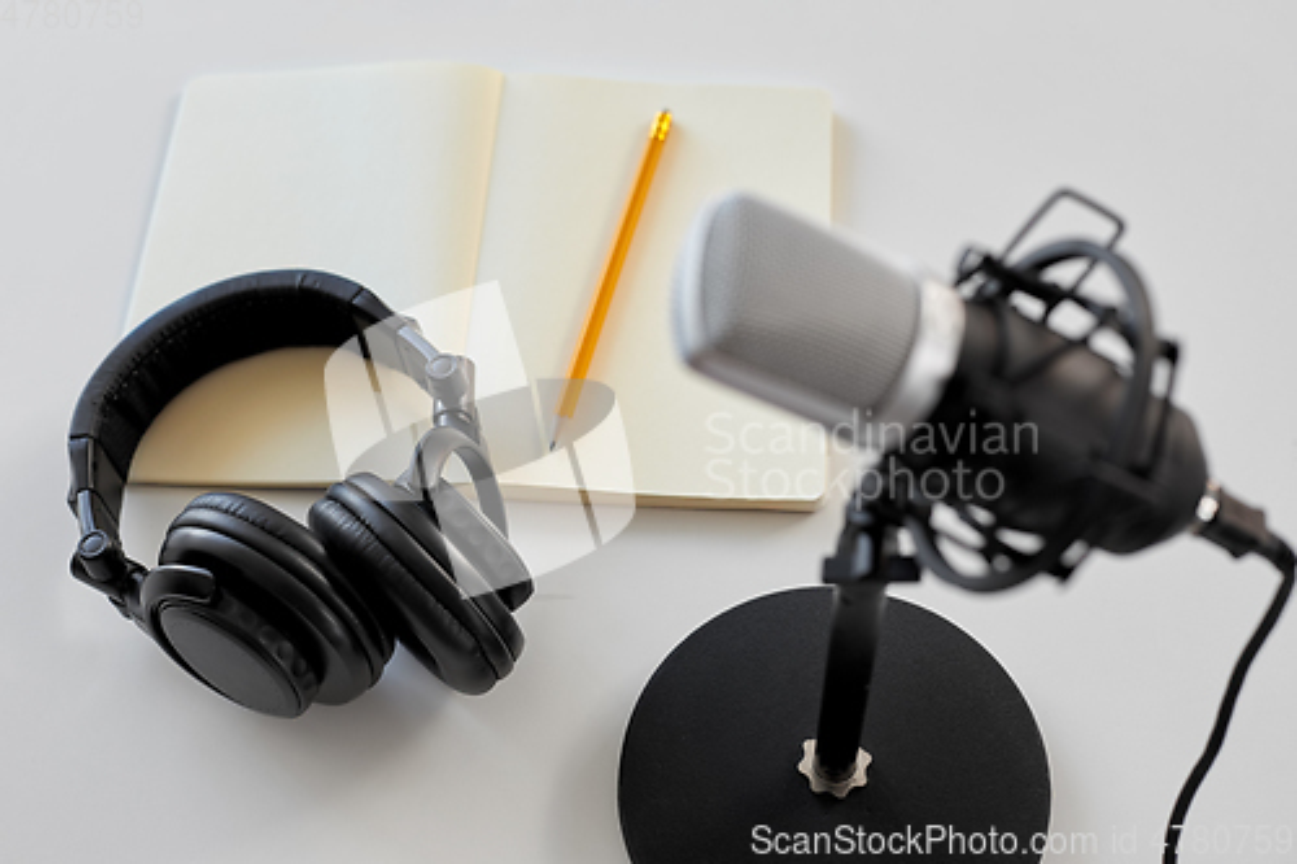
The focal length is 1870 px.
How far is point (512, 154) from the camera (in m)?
0.93
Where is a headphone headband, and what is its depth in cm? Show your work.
Position in the image: (188, 361)
Edges: (68, 491), (335, 276)
Size in the image = √((335 − 68)² + (491 − 276)²) = 343 px
Physical size ≈ 15.2 cm
Depth = focal length × physical size / size in the image = 1870 × 15.2 / 343 = 82.9 cm
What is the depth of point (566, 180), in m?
0.92
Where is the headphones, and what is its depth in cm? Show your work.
Position in the image: (281, 566)
Edges: (110, 354), (494, 681)
Size in the image = √((494 − 110)² + (681 − 354)²) = 504 px
Physical size ≈ 19.8 cm
Depth = focal length × physical size / size in the image = 1870 × 19.8 / 504 = 73.5 cm
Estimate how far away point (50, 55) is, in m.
1.02
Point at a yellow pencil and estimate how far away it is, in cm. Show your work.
Position in the image: (610, 273)
Edges: (551, 447), (667, 112)
Size in the image = √((667 − 551)² + (447 − 112)²) = 355 px
Physical size ≈ 16.3 cm
Depth = focal length × physical size / size in the image = 1870 × 16.3 / 355 = 85.9 cm
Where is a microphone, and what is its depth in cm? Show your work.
Position in the image: (937, 377)
Edges: (683, 258), (1197, 496)
Size in the image = √((1197 − 683)² + (496 − 258)²) = 566 px
Physical size ≈ 17.8 cm
Depth = focal length × physical size / size in the image = 1870 × 17.8 / 566 = 58.8 cm
